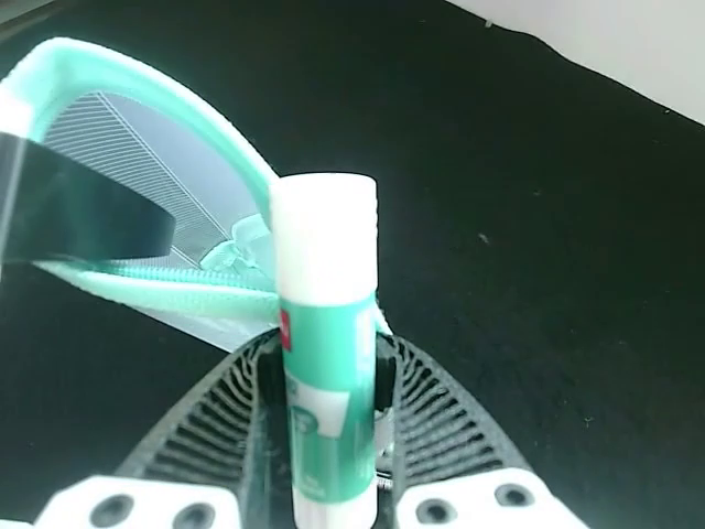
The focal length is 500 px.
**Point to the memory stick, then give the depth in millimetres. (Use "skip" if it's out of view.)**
skip

**Can you estimate how far the glue stick located at (325,277) is from point (398,34)? (Use "skip" if it's out of view.)**
Approximately 391 mm

**Taking 500 mm as the threshold, is point (576,370) beyond it from the camera? Write 1 for yes and 0 for no.**
0

